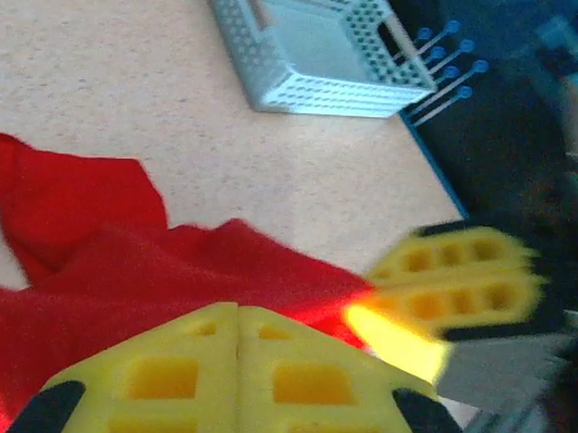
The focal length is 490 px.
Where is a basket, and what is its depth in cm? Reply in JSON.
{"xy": [299, 20], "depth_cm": 72.3}
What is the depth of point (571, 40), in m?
0.614
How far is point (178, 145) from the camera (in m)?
0.481
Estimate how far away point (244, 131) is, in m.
0.544
